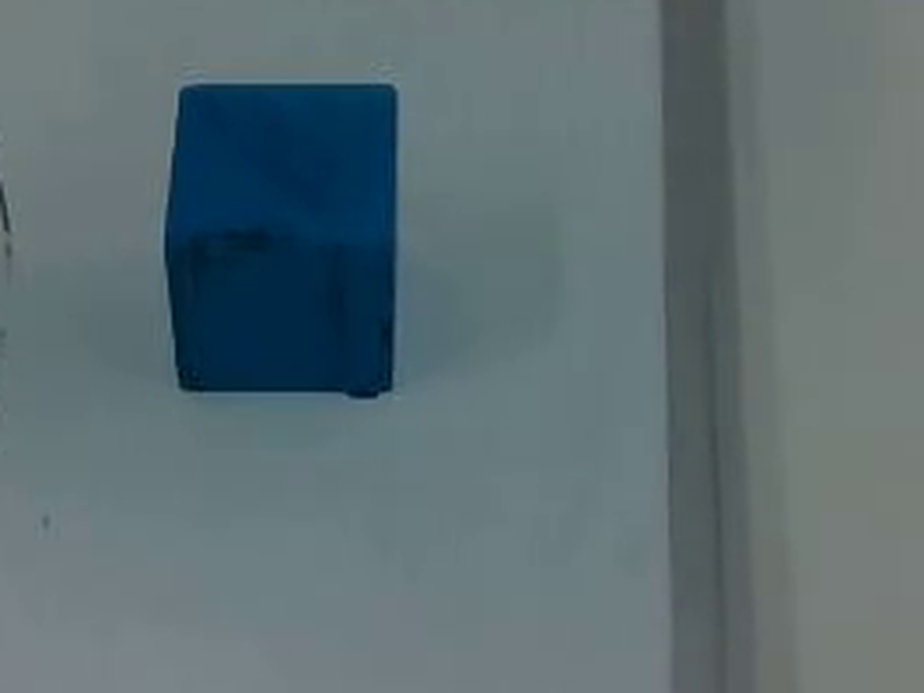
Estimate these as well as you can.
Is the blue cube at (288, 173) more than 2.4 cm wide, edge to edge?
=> Yes.
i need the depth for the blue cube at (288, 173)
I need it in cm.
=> Roughly 45.9 cm.
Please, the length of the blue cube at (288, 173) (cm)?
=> Roughly 6.8 cm.
